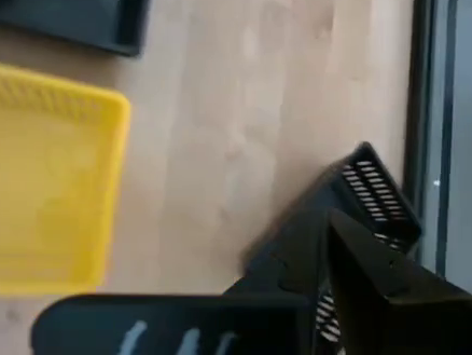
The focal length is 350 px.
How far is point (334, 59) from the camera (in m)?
0.353
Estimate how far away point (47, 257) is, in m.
0.223
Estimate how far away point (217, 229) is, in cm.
28.6
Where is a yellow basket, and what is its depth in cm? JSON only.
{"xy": [35, 126], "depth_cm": 22.6}
